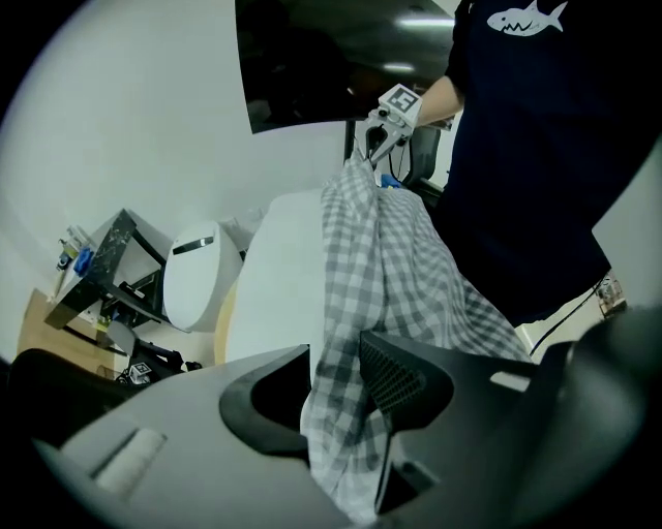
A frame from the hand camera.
Am I right that the spot at pixel x=268, y=198 is closer to the camera than the spot at pixel x=219, y=271, or not?
no
Am I right that the spot at pixel x=249, y=141 is closer to the camera than the spot at pixel x=213, y=134, or not?
no
Am I right that the spot at pixel x=228, y=192 is closer to the camera than the spot at pixel x=439, y=182, or not?
yes
Estimate how far from the lens the spot at pixel x=386, y=186 is.
I'd estimate 841 mm.
How far does the spot at pixel x=249, y=141 sit from the spot at pixel x=386, y=186?
It comes to 821 mm.
If you measured straight from the spot at pixel x=228, y=192 to the spot at pixel x=213, y=134 with a ruler, what would you get?
I get 352 mm.
